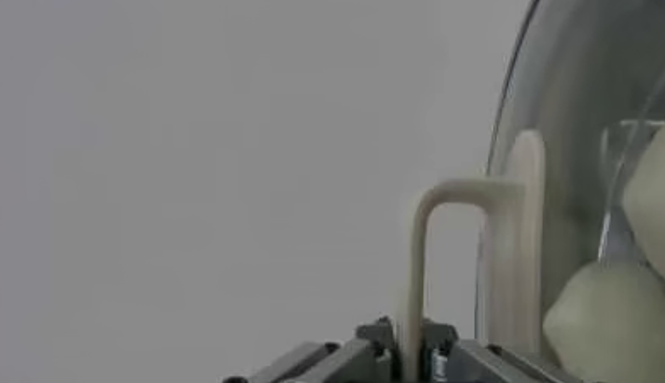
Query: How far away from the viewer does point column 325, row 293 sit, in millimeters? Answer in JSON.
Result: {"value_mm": 538}
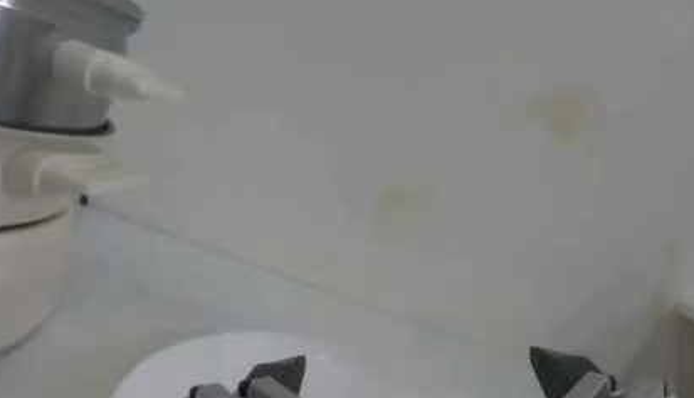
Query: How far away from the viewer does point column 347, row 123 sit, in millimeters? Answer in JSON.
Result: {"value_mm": 686}
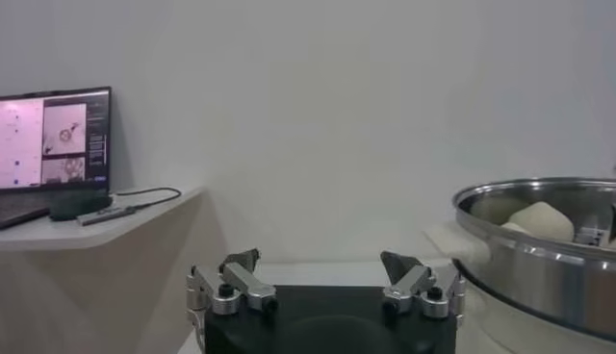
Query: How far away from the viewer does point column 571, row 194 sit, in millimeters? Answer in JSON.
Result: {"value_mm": 435}
